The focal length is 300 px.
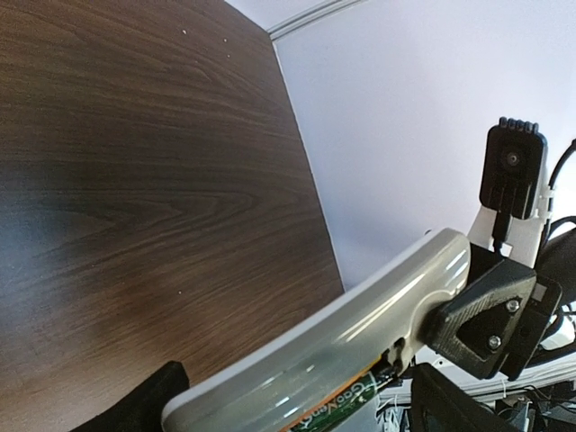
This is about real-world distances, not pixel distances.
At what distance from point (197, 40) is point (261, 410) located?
1.552 feet

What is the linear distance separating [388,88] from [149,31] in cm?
51.4

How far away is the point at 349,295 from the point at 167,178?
0.842 ft

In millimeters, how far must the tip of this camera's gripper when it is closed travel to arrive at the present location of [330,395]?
17

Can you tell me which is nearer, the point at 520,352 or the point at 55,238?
the point at 520,352

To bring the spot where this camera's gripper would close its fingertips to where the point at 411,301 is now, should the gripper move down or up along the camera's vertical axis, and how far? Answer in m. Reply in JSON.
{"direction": "up", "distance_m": 0.028}

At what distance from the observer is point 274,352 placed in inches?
3.04

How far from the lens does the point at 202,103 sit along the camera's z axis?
1.209 ft

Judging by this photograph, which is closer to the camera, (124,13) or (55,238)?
(55,238)

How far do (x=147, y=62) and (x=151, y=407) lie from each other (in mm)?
350

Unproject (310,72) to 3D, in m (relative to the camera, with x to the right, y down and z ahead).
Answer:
(0.038, -0.382, 0.694)

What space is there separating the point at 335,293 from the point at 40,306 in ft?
1.733

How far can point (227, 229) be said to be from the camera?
0.357 m

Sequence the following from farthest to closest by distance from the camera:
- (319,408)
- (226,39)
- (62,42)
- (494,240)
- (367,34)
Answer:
(367,34)
(226,39)
(62,42)
(494,240)
(319,408)

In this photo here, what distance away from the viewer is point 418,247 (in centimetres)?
10.6

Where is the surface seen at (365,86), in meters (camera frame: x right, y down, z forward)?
(0.163, -0.321, 0.642)

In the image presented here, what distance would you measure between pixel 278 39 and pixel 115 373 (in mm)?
821

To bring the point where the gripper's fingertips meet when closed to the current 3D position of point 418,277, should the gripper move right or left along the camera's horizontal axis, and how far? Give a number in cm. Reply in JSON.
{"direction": "right", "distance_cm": 4.0}

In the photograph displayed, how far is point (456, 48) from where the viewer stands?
1.769 ft

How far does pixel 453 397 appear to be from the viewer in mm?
66

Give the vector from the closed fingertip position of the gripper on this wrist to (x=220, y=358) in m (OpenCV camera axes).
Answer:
(-0.080, 0.088, 0.199)

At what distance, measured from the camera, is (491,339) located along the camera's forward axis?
4.91 inches

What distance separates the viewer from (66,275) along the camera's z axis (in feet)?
0.573

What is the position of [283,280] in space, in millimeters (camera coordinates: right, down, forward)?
(-18, 82, 443)

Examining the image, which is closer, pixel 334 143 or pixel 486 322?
pixel 486 322

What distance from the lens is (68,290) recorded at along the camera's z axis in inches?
6.87

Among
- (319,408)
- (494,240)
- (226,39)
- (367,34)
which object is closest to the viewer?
(319,408)
